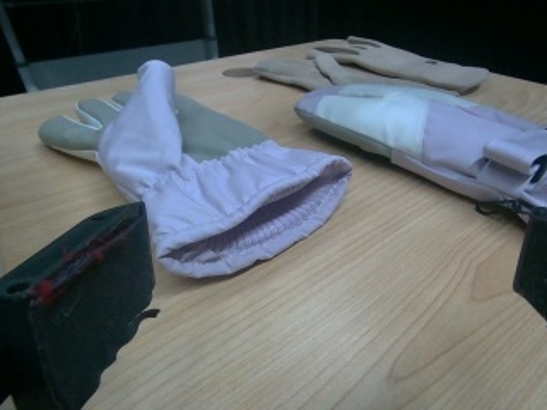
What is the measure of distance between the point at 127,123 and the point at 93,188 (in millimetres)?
51

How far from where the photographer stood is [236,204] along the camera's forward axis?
0.188 metres

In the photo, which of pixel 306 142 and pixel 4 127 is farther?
pixel 4 127

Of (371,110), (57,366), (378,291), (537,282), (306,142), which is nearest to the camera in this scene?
(57,366)

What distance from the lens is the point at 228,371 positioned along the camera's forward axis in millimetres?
141

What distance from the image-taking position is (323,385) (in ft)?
0.441

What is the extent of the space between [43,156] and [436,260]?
0.294m

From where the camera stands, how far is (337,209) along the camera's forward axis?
0.742 feet

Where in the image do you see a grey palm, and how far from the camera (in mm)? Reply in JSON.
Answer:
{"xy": [207, 130], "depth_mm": 264}

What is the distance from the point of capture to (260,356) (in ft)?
0.478

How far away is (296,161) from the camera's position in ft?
0.711

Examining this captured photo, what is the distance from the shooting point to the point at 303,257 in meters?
0.192

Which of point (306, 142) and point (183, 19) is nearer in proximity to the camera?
point (306, 142)

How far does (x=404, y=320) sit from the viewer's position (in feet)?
0.511

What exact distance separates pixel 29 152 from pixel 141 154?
145mm

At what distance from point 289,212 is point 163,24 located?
1186mm

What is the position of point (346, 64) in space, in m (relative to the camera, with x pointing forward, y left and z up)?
(0.496, -0.099, 0.191)

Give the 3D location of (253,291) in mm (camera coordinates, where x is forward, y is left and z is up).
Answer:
(174, 9, -40)
